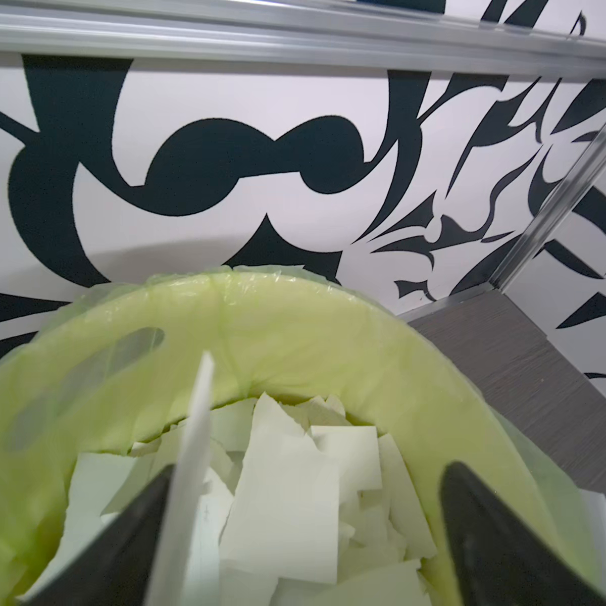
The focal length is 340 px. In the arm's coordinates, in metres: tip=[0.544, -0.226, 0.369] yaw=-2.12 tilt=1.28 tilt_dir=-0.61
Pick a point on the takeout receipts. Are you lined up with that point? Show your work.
Takeout receipts: at (287, 503)
Where the gripper would land if lowered vertically: (261, 578)
Gap right in the image ~ 0.012 m
Gap up in the image ~ 0.034 m
Image right, in the arm's axes = (cos(yaw), sin(yaw)) = (cos(-2.12), sin(-2.12)) = (-0.522, -0.853)
Image up, in the arm's axes = (-sin(yaw), cos(yaw)) = (0.853, -0.522)
Move = gap right * image right + gap up * image up = 0.012 * (-0.522, -0.853) + 0.034 * (0.853, -0.522) = (0.023, -0.028) m
Goal = tip + move = (0.544, -0.226) + (0.023, -0.028) = (0.567, -0.254) m
Length of the move = sqrt(0.023**2 + (-0.028)**2) = 0.036 m
Lined up (within 0.02 m)? 0.036 >= 0.02, so no
